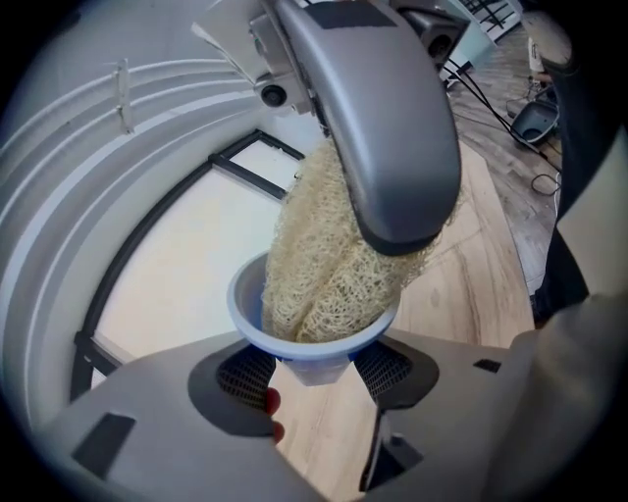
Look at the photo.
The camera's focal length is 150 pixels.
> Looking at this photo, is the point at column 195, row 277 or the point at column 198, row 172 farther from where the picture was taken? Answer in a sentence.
When the point at column 195, row 277 and the point at column 198, row 172 are compared by camera distance, the farther is the point at column 198, row 172.
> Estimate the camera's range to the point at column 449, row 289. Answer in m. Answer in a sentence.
The point at column 449, row 289 lies at roughly 0.146 meters from the camera.
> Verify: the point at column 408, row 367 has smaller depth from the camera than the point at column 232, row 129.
yes
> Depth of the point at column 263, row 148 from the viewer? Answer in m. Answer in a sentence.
The depth at the point at column 263, row 148 is 1.542 meters.
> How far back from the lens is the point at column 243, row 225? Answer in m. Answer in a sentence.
Looking through the camera, the point at column 243, row 225 is about 1.065 meters away.
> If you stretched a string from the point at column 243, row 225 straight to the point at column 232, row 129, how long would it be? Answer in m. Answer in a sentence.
The 3D distance between the point at column 243, row 225 and the point at column 232, row 129 comes to 1.069 meters.
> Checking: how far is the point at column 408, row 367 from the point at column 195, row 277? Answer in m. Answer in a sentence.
A straight line from the point at column 408, row 367 to the point at column 195, row 277 would be 1.045 meters long.
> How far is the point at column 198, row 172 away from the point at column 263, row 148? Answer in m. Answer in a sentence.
Between the point at column 198, row 172 and the point at column 263, row 148, the distance is 0.890 meters.
